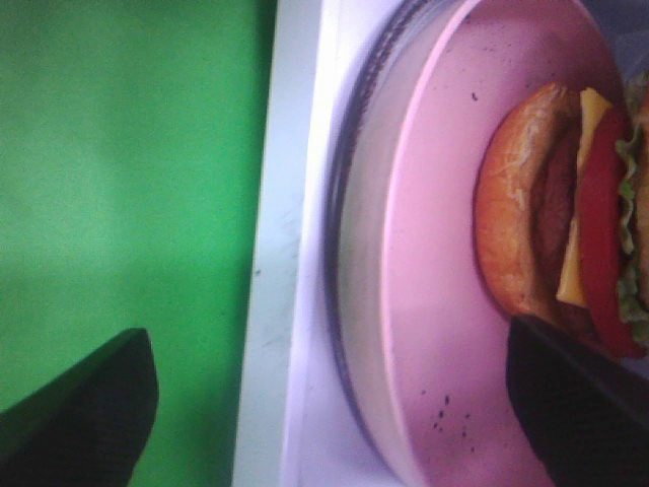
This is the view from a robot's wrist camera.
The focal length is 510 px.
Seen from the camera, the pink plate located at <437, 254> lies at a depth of 0.19 m.
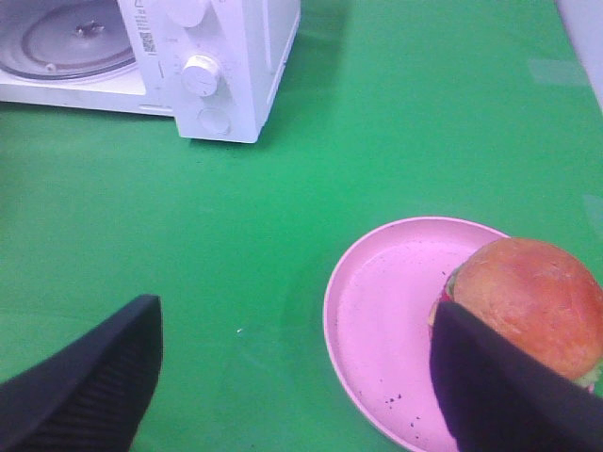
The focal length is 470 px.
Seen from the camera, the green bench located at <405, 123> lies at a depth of 0.57 m.
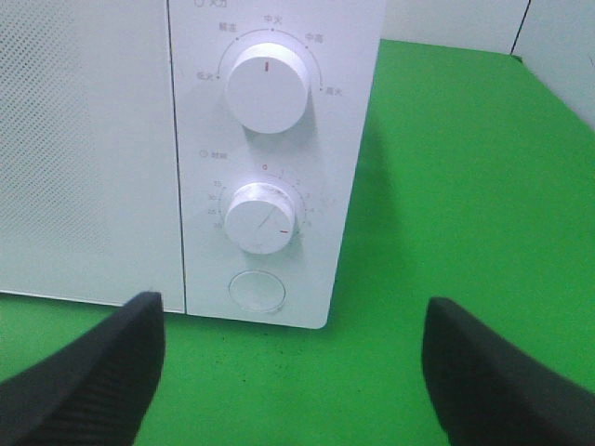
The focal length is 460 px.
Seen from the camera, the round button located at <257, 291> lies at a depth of 0.29 m.
